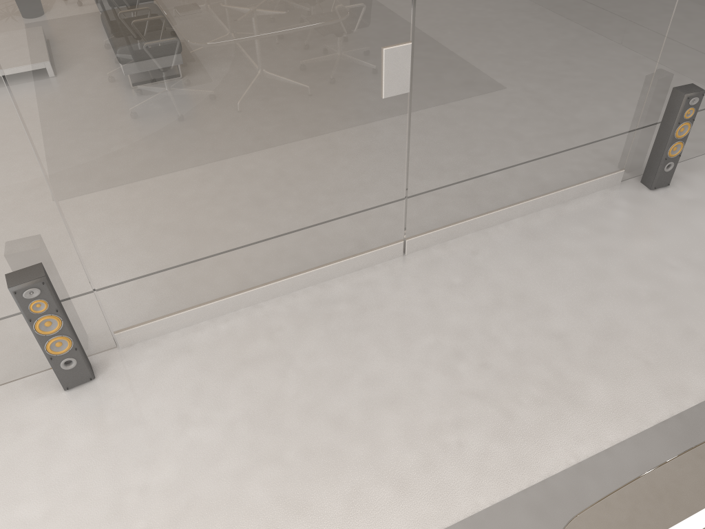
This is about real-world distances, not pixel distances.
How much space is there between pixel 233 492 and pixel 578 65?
2.86 metres

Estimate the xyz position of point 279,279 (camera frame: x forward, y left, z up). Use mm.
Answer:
(3433, 412, -83)

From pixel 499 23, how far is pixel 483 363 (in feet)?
5.57

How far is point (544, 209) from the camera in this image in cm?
406

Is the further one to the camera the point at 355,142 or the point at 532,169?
the point at 532,169

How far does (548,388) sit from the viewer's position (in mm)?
2984

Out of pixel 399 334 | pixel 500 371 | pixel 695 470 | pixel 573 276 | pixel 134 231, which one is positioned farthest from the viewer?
pixel 573 276

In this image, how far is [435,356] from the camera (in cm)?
315

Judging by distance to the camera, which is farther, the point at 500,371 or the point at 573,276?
the point at 573,276

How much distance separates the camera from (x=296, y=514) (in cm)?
254

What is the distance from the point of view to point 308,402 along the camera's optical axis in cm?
295

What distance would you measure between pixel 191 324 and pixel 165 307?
20 centimetres

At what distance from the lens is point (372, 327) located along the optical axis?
3.31 m

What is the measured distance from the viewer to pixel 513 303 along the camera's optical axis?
3.42 m

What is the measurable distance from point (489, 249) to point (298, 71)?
1.70 meters

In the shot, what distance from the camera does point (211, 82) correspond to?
8.46 ft

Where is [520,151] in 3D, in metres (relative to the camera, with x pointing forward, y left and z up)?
(3.64, -1.00, 0.67)

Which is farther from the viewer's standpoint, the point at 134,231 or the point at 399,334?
the point at 399,334

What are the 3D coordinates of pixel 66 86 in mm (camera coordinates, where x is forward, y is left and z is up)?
(2345, 1099, 683)

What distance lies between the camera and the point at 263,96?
272 cm

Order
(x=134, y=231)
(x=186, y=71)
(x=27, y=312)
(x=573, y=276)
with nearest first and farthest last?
(x=186, y=71)
(x=27, y=312)
(x=134, y=231)
(x=573, y=276)

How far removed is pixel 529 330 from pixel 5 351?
265cm

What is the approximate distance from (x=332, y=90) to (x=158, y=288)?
4.35ft
